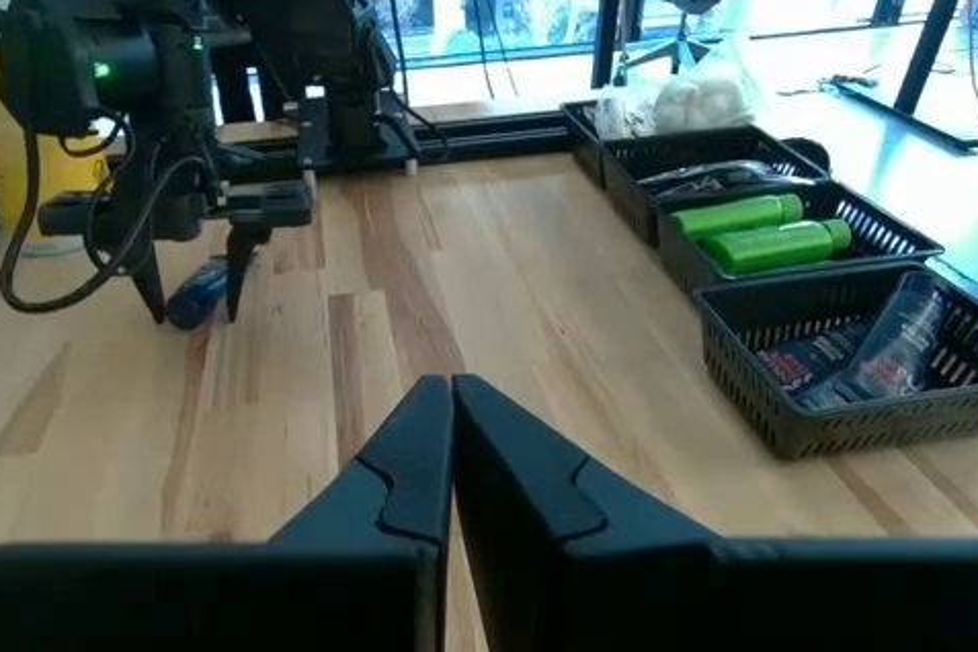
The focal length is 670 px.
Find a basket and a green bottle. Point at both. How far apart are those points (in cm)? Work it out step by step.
Basket: pixel (776, 310), depth ~ 42.3 cm
Green bottle: pixel (753, 251), depth ~ 45.6 cm
Difference in the image plane ~ 4.0 cm
Depth difference = 45.6 - 42.3 = 3.3 cm
Distance = sqrt(difference in the image plane**2 + depth difference**2) = sqrt(4.0**2 + 3.3**2) = 5.2 cm
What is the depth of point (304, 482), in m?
0.37
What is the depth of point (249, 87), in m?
1.09
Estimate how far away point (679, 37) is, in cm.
330.3
